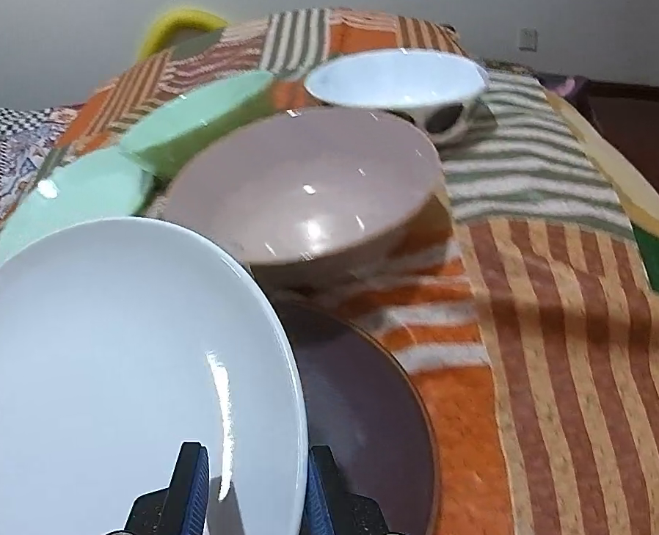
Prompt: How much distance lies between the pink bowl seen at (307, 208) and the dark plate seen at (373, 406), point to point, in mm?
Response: Best guess: 148mm.

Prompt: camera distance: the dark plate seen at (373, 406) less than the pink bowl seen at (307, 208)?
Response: yes

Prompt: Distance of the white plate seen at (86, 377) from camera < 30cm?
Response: yes

